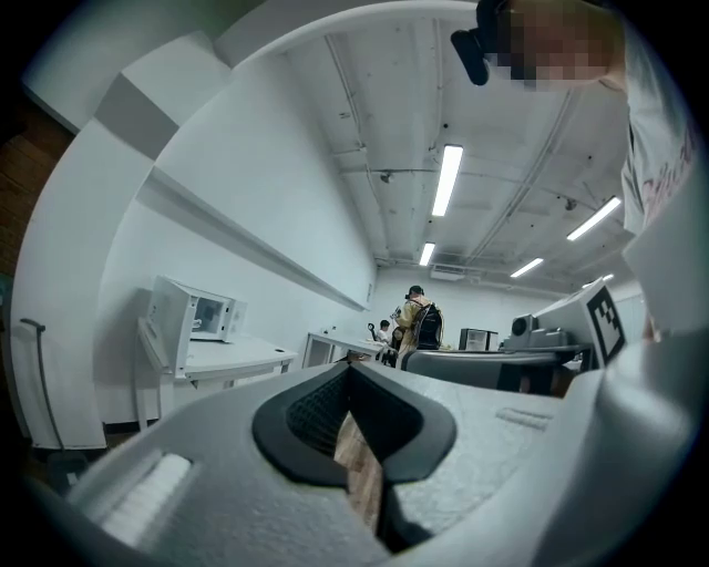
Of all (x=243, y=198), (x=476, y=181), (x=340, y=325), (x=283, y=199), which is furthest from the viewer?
(x=340, y=325)

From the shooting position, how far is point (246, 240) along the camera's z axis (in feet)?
3.885

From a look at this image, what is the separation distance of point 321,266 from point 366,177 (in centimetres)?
156.2

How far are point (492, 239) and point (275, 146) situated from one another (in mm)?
4349

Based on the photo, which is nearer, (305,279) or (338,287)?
(305,279)

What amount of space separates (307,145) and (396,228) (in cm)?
276.5

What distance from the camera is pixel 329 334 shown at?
2.569 metres

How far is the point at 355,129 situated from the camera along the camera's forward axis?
1547 mm

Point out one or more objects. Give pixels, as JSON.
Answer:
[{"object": "microwave", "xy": [197, 322]}]

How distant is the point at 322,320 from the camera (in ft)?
8.581

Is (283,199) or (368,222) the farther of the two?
(368,222)

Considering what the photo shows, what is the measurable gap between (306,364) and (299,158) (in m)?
2.527

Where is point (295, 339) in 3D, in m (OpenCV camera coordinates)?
(-0.709, 0.723, 1.961)

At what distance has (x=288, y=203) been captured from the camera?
1368mm

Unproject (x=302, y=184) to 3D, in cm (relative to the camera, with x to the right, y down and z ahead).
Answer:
(-49.3, -97.8, 150.4)

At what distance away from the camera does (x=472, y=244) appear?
367.0cm

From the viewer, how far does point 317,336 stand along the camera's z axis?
2207mm

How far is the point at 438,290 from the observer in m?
4.911
